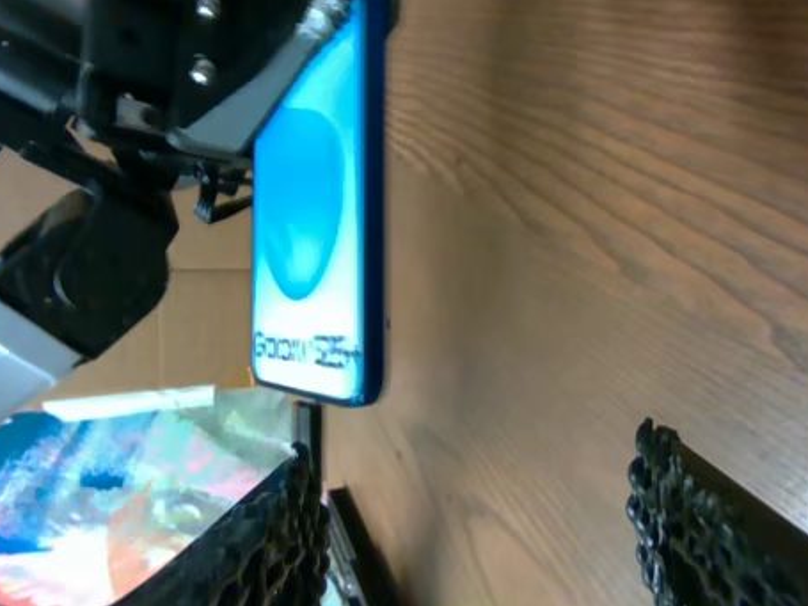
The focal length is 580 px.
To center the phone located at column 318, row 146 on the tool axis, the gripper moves 1.5 inches to the left and 1.6 inches up.
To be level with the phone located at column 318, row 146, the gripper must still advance 3.3 inches.
